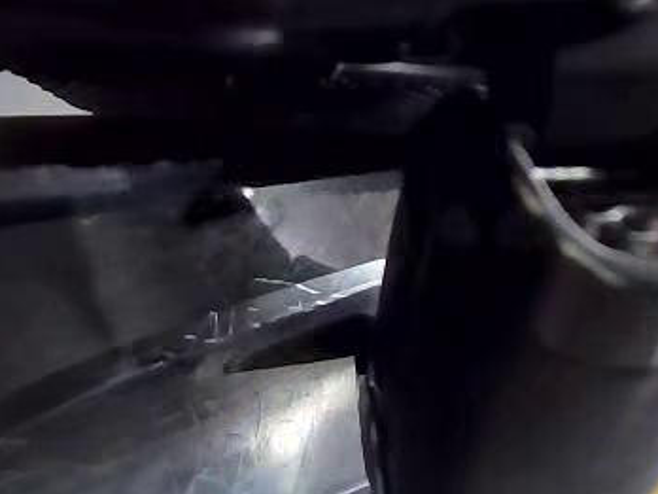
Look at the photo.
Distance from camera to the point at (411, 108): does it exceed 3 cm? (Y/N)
Y
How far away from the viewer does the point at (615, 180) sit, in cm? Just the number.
6
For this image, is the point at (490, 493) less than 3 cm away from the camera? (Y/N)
N
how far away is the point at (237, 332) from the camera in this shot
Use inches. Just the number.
4
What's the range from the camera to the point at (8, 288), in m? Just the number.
0.07
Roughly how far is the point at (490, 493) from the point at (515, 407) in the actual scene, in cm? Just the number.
2
